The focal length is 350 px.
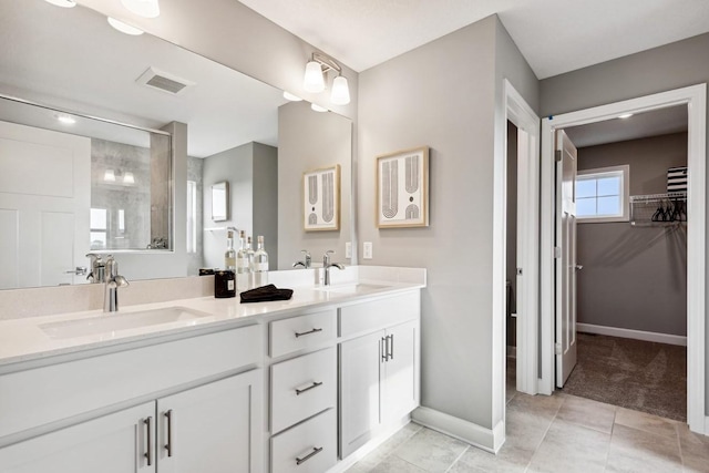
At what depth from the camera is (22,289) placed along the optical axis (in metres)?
1.26

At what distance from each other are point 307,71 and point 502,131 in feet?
3.96

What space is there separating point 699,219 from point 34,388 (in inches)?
126

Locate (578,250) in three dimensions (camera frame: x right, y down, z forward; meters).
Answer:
(3.00, 0.19, 4.69)

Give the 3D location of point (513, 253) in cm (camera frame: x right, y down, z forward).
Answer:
(164, 17, 362)

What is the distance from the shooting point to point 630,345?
3980 mm

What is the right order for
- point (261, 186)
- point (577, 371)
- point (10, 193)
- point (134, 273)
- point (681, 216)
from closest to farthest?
1. point (10, 193)
2. point (134, 273)
3. point (261, 186)
4. point (577, 371)
5. point (681, 216)

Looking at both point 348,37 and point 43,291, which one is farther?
point 348,37

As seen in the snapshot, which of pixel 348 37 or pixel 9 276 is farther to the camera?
pixel 348 37

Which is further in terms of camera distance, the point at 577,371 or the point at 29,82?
the point at 577,371

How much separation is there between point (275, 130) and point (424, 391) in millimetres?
1868

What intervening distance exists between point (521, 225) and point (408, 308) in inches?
48.6

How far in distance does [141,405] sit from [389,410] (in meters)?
1.32

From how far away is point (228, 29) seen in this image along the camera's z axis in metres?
1.79

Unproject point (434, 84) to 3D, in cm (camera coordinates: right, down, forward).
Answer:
(51, -96, 221)

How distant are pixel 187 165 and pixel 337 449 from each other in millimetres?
1533

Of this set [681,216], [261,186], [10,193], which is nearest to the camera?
[10,193]

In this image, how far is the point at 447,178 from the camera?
2.16 metres

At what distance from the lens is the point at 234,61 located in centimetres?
182

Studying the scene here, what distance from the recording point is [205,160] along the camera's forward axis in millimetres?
1748

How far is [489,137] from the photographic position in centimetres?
198

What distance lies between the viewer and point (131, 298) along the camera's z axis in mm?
1482

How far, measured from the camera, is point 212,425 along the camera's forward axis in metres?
1.21
